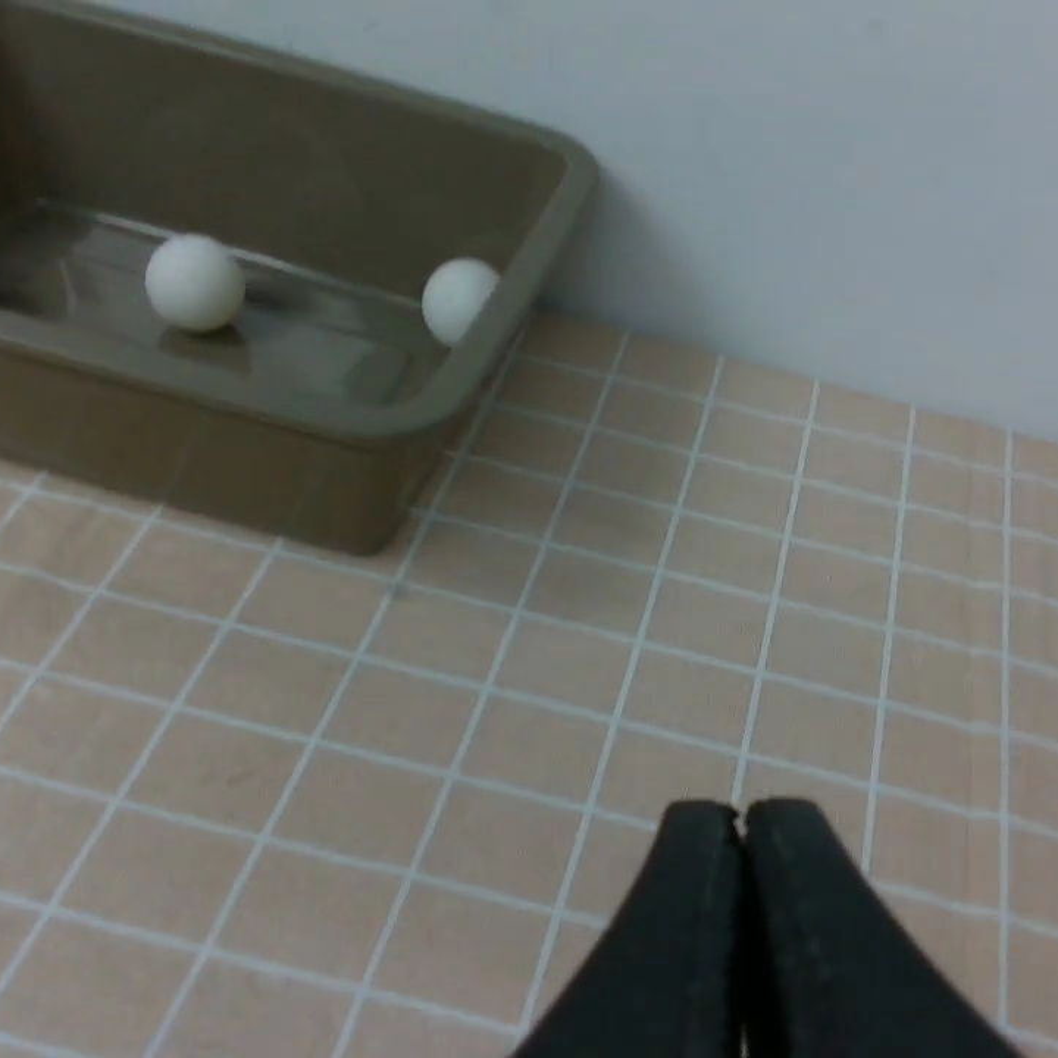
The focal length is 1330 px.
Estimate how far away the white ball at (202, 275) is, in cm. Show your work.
True size: about 3.9 cm
Edges: (162, 316), (225, 253)
Size in the image = sqrt((225 - 162)^2 + (316 - 253)^2) = 89 px
Depth = focal length * true size / size in the image = 1330 * 3.9 / 89 = 58.3 cm
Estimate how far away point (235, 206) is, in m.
0.629
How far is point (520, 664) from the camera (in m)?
0.494
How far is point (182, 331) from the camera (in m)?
0.597
